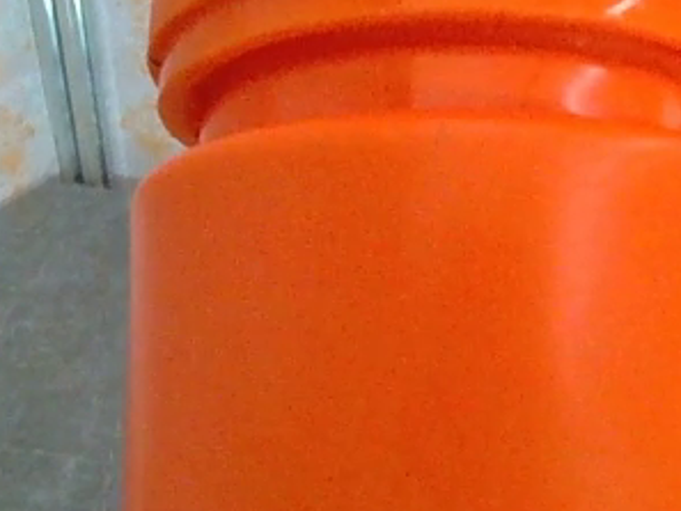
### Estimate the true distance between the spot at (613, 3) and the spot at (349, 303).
2.4 centimetres.

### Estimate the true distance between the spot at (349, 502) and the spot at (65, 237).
64.3 centimetres.

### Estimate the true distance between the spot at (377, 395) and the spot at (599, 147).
1.8 centimetres.

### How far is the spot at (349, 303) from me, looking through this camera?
5.0 centimetres.

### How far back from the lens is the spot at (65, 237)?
66.2 centimetres.

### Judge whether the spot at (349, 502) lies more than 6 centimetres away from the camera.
No.

